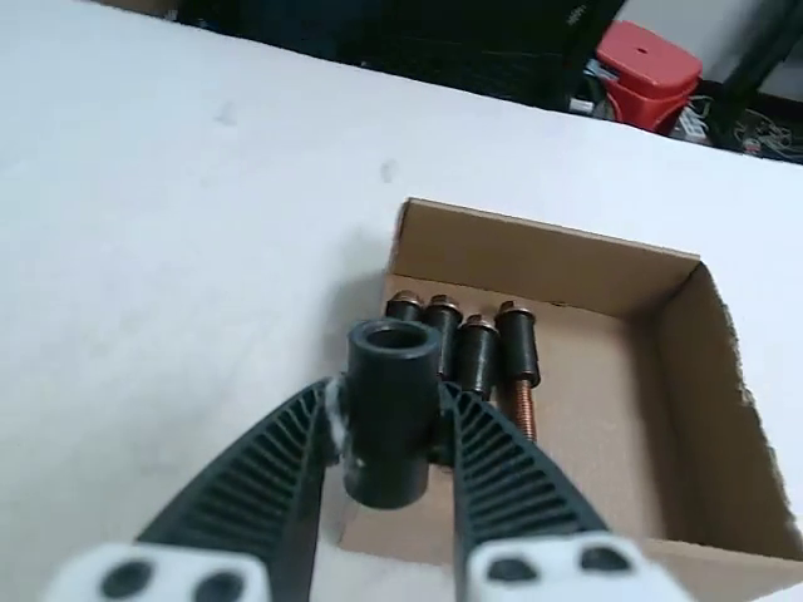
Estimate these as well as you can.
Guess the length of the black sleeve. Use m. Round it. close to 0.04 m
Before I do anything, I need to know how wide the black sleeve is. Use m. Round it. Best guess: 0.02 m.
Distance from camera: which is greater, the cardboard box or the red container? The red container, I'd say.
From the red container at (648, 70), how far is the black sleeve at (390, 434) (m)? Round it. It's about 1.44 m.
